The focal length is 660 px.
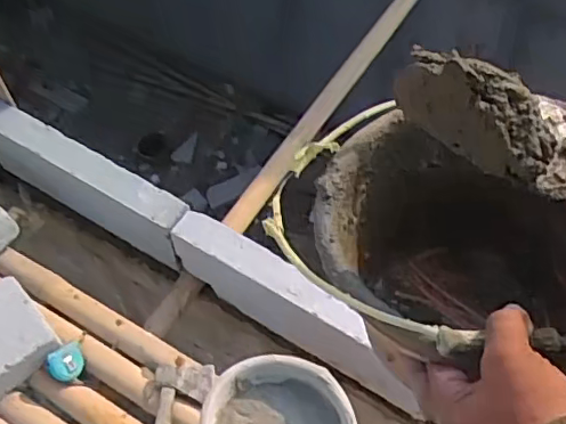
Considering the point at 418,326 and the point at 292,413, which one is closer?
the point at 418,326

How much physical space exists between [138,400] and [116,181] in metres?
0.46

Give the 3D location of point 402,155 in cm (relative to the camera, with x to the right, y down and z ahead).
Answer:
(10.9, -5.2, 59.3)

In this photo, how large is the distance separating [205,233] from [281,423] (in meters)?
0.41

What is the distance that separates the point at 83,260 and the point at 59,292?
1.671 ft

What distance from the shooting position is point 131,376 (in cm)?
134.1

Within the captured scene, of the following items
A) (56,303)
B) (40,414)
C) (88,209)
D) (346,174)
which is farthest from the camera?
(88,209)

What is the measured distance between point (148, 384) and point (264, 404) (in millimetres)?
263

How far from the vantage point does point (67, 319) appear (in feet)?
4.65

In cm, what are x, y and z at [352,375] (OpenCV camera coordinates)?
(14.6, 34.4, 139.4)

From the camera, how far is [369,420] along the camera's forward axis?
1591mm

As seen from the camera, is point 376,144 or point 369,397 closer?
point 376,144

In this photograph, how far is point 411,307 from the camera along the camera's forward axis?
673 millimetres

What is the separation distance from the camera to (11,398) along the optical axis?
51.19 inches

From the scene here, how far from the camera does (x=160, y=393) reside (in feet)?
4.26

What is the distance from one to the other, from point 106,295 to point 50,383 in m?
0.70

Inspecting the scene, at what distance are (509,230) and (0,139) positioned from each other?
125.4 centimetres

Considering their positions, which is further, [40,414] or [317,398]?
[40,414]

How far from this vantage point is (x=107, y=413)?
4.284 ft

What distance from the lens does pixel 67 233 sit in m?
1.68

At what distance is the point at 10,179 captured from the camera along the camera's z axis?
1809 millimetres

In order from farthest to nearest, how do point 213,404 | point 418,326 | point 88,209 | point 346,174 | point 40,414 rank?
point 88,209 > point 40,414 > point 213,404 > point 346,174 > point 418,326

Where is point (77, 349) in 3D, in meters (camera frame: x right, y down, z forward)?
(-0.401, 0.268, 1.330)
